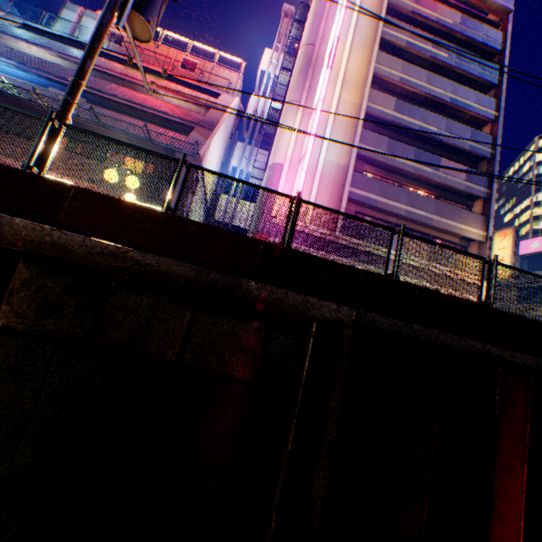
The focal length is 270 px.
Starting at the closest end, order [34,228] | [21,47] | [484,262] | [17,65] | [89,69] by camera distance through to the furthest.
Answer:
[34,228]
[89,69]
[484,262]
[17,65]
[21,47]

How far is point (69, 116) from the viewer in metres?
4.95

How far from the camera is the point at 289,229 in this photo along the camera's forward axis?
5168 millimetres

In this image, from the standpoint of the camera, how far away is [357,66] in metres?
18.5

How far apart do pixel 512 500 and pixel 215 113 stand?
22.2 metres

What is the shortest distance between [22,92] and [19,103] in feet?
2.18

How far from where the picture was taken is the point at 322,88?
1567cm

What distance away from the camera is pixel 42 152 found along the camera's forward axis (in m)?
4.71

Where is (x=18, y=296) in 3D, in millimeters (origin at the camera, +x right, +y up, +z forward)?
(-3376, -345, 3619)

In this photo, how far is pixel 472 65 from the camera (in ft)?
66.1

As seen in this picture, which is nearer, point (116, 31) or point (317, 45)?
point (317, 45)

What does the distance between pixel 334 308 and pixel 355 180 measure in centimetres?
1476

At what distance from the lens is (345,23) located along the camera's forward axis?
1880 centimetres

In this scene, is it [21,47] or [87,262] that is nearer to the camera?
[87,262]

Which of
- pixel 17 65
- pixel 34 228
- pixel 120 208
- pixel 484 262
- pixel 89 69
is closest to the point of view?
pixel 34 228

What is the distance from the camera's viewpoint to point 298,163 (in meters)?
16.6

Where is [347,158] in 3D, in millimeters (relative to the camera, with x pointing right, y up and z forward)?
(4883, 7149, 17266)

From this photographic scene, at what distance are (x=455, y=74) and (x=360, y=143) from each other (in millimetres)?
11437

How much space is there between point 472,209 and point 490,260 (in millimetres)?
17745

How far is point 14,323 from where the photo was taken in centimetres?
358

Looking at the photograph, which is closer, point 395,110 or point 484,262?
point 484,262

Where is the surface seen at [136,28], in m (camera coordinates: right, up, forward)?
(-3.20, 5.78, 6.45)

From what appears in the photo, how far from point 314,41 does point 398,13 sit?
836cm
